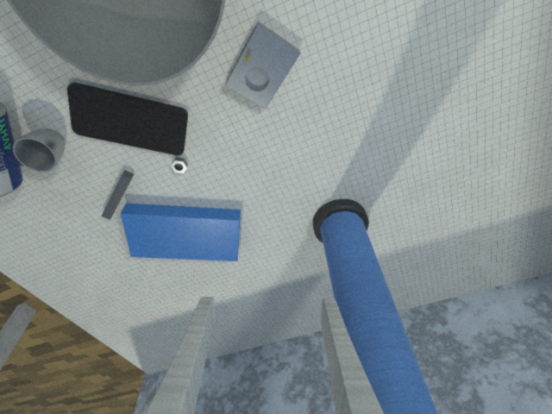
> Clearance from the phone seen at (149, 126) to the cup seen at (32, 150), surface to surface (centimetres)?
1.9
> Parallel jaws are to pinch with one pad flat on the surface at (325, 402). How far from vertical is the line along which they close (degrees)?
90
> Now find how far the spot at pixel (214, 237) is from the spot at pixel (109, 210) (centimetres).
16.2
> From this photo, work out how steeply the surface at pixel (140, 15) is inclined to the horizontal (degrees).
13
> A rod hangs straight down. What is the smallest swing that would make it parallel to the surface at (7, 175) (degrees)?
19
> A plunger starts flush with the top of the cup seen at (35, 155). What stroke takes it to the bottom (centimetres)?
3.9
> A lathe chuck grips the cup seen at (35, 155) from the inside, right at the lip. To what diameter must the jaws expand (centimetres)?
4.4
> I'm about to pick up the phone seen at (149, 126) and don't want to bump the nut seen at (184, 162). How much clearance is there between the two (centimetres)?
0.6
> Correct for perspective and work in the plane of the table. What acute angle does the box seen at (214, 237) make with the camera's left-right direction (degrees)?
6
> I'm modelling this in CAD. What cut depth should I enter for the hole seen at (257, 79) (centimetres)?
0.7
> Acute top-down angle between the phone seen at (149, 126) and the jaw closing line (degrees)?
14
